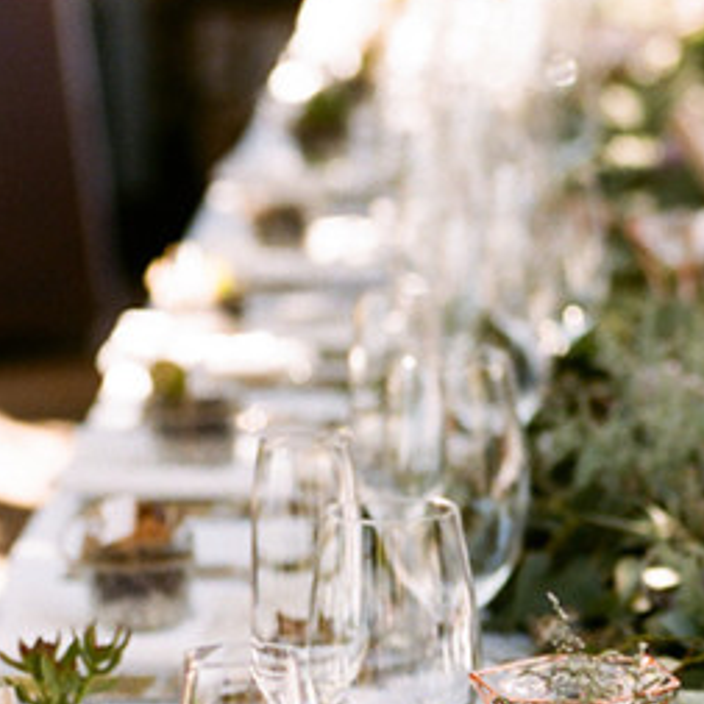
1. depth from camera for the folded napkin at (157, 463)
308cm
